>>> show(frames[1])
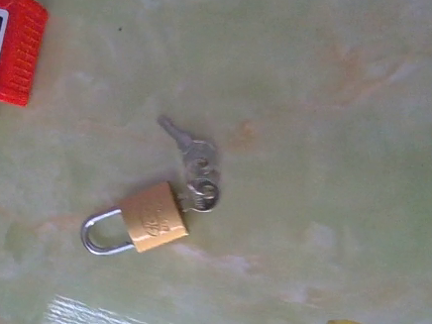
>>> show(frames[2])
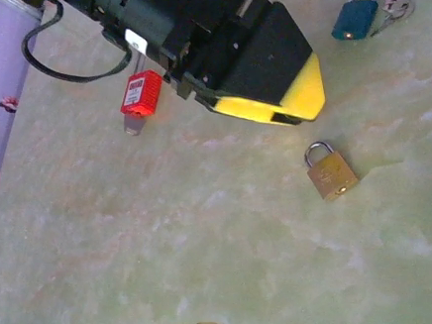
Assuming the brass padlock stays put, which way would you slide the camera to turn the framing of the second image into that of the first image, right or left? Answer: right
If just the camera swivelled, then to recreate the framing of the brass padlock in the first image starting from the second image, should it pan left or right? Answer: right
